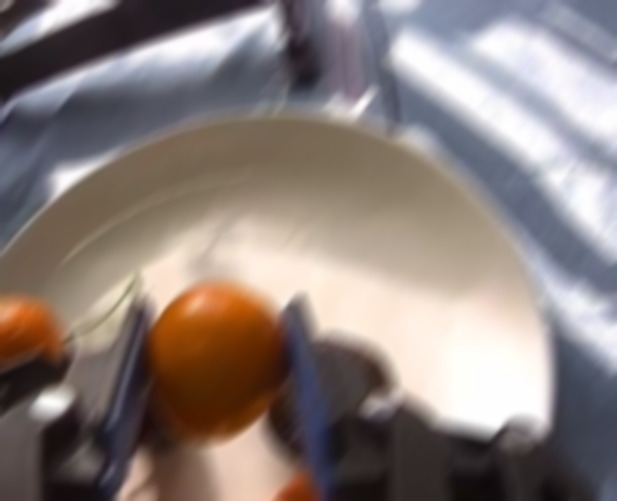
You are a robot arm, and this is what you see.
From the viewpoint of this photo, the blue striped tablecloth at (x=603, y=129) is 21.2 cm away.
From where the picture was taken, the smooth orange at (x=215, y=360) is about 10.4 cm away.
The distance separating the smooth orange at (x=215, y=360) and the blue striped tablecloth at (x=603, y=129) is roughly 22.5 cm.
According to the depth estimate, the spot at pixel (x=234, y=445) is 16.7 cm from the camera.
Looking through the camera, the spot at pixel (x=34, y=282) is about 22.3 cm away.
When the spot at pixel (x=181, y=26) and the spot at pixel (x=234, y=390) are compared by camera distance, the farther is the spot at pixel (x=181, y=26).
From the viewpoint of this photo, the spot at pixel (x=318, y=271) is 20.1 cm away.
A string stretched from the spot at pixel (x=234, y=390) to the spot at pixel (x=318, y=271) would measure 10.1 cm.
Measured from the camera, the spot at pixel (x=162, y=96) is 33.7 cm away.
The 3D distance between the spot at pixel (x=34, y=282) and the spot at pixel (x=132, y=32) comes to 22.3 cm.
